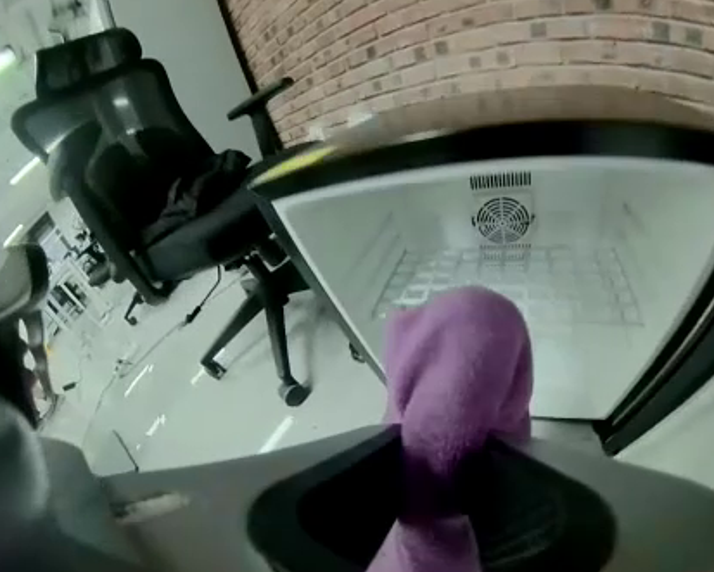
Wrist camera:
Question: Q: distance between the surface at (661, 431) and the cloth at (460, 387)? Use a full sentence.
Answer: The cloth at (460, 387) lies at a distance from the surface at (661, 431) of about 0.293 m.

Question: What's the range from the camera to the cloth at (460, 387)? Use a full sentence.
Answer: The cloth at (460, 387) appears at a camera distance of 0.079 m.

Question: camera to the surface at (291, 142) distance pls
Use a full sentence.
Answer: The range from the camera to the surface at (291, 142) is 1.343 m.

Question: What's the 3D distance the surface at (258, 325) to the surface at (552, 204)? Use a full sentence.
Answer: In the real scene, the surface at (258, 325) and the surface at (552, 204) are separated by 0.997 m, point to point.

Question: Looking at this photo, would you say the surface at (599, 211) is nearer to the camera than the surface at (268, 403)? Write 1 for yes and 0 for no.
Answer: 1

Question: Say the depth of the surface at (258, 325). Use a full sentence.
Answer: The camera is separated from the surface at (258, 325) by 1.005 m.

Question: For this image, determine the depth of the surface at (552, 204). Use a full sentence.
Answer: The camera sees the surface at (552, 204) at a depth of 0.295 m.

